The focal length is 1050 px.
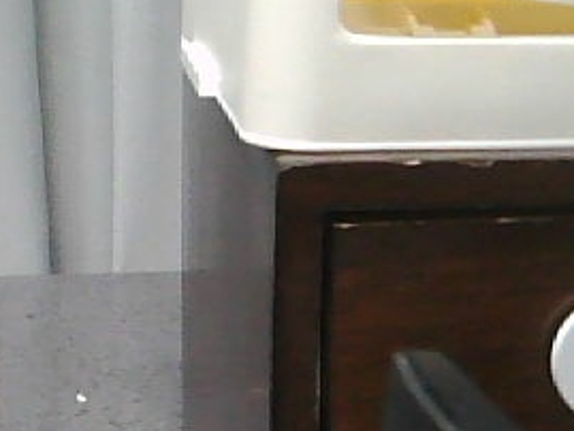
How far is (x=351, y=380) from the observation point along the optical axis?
0.264 metres

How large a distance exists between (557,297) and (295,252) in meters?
0.065

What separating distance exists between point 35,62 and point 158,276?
7.21 inches

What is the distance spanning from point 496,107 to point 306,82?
0.047 metres

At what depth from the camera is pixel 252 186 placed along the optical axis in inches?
11.26

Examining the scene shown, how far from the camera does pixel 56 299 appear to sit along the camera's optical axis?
734mm

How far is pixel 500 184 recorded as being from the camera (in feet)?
0.845

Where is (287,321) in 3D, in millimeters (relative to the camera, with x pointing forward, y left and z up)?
(259, 0, -25)

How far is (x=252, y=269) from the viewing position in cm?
29.1

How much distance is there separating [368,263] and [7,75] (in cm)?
55.0

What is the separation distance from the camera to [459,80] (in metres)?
0.256

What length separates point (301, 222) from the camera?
0.830 feet

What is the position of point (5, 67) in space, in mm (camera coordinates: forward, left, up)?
(745, 204, 107)

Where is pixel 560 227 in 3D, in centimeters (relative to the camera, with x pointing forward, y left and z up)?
(26.2, -6.5, -0.2)

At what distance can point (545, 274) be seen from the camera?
0.265 metres

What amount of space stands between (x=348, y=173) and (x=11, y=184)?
0.562m

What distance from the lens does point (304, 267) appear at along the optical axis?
0.839 feet
